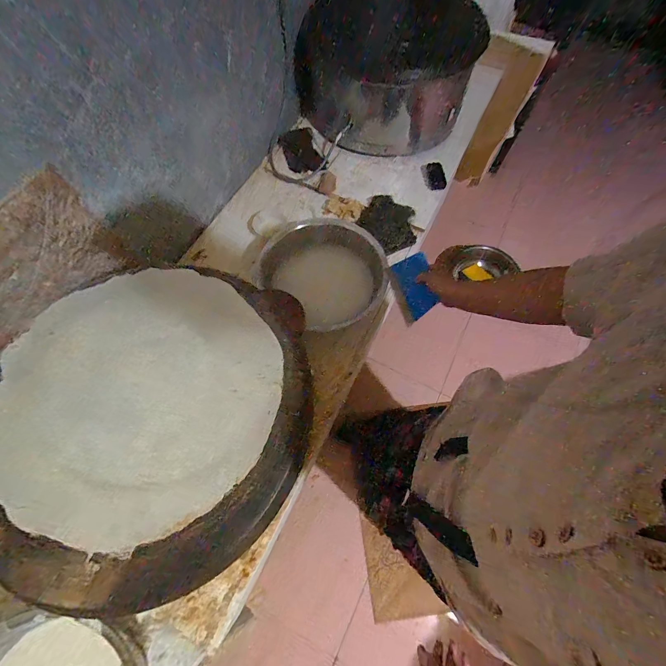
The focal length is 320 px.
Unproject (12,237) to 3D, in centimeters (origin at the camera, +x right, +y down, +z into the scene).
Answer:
(-58.2, -17.3, 58.5)

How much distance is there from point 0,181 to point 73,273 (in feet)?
0.648

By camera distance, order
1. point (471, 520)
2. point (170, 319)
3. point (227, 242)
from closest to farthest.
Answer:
point (471, 520) → point (170, 319) → point (227, 242)

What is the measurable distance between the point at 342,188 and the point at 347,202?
0.096 m

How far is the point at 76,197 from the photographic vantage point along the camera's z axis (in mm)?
658

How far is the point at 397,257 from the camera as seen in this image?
103.9cm

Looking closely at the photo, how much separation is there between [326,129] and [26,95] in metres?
0.838

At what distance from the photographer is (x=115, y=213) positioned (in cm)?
75.1

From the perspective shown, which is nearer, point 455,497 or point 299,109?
point 455,497

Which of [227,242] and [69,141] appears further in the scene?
[227,242]

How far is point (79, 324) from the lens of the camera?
575 mm

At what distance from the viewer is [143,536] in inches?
17.79

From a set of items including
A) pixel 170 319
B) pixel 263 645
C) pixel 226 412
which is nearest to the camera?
pixel 226 412

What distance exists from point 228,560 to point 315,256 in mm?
700

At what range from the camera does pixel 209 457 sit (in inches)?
19.44

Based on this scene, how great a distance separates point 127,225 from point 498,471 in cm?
92.3

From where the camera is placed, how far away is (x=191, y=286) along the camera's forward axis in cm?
60.3

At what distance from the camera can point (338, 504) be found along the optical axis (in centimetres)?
123.5

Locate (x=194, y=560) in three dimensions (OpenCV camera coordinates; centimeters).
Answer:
(-19.6, 32.0, 45.4)

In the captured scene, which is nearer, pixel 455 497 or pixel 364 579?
pixel 455 497

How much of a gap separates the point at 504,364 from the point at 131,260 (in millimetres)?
1330

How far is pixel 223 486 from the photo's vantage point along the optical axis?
1.566 feet

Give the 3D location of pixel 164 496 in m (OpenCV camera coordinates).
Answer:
(-0.246, 0.239, 0.471)
